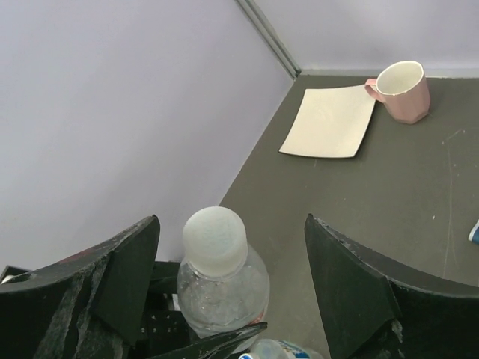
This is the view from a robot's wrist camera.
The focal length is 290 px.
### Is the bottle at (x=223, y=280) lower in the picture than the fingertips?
Yep.

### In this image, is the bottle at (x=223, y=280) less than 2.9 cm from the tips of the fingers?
Nope.

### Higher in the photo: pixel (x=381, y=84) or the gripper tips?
Pixel (x=381, y=84).

